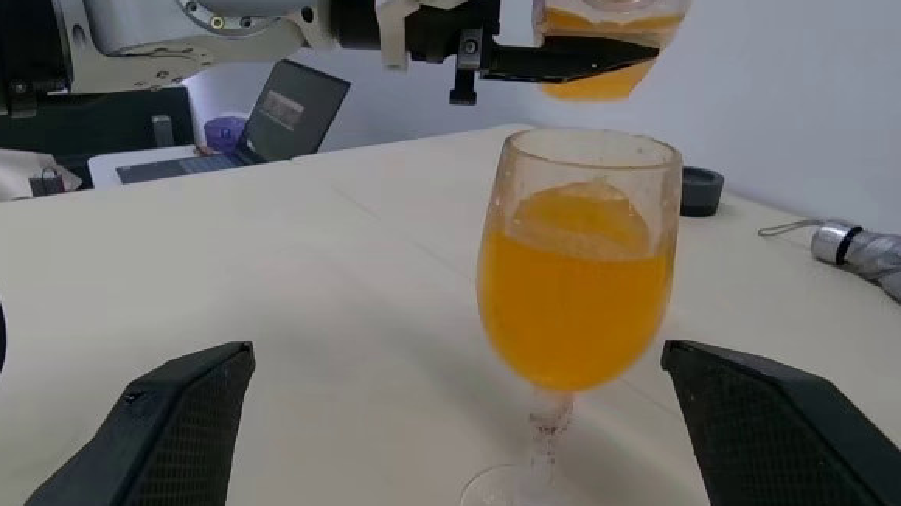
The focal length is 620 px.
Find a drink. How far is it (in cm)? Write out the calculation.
Position in the image: (572, 272)
Edges: (479, 287), (668, 287)
Span in the image = 668 - 479 = 189 px
Physical span ~ 7.0 cm
Depth = focal length * physical span / span in the image = 620 * 7.0 / 189 = 23.0 cm
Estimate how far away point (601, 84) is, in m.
0.272
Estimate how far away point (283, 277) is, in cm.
48.8
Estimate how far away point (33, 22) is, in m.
0.230
